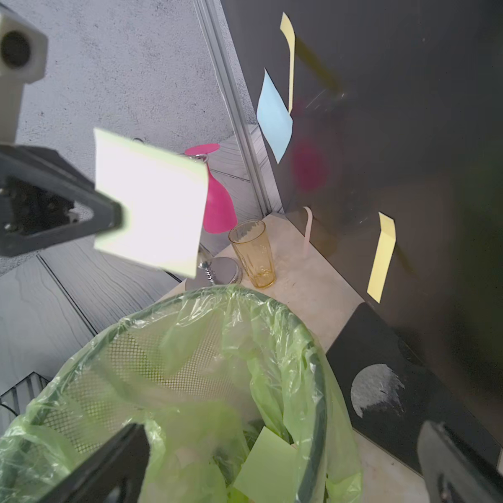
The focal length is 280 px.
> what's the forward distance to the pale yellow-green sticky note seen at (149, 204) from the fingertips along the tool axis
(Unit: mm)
117 mm.
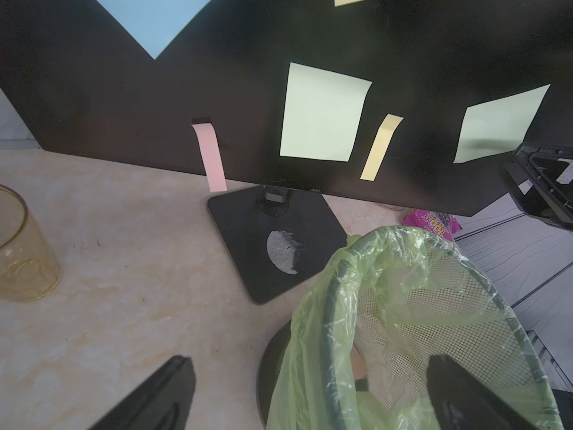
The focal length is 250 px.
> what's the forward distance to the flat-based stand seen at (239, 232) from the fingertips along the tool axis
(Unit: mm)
323 mm.
